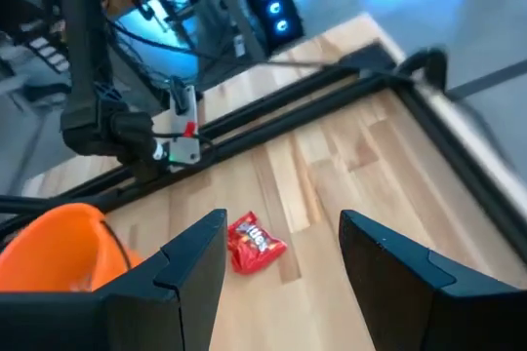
gripper-frame in-plane end effector move to the red packet near (x=256, y=249):
Left: 0.6 inches, then down: 5.6 inches
range to the red packet near (x=256, y=249):
13.6 inches
